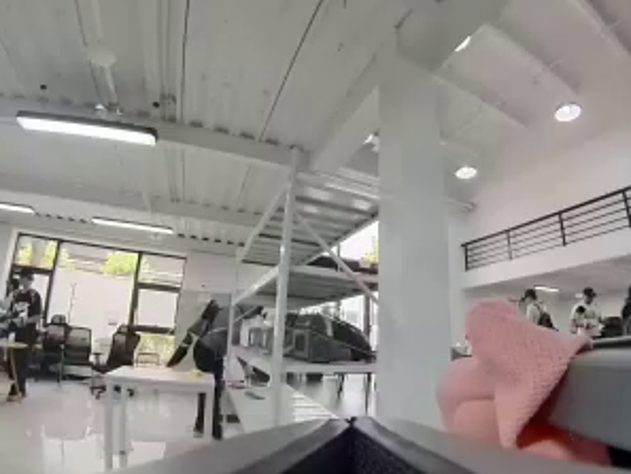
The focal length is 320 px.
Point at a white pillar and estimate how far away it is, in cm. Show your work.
Pixel: (415, 230)
Edge pixels: (381, 242), (447, 242)
Span in the image = 447 - 381 = 66 px
Physical span ~ 29.2 cm
Depth = focal length * physical span / span in the image = 320 * 29.2 / 66 = 141.6 cm
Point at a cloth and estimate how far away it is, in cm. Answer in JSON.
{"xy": [508, 385], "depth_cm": 10.6}
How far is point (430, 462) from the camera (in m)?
0.07
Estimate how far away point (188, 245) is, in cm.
497.6
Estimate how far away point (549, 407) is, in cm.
9.5
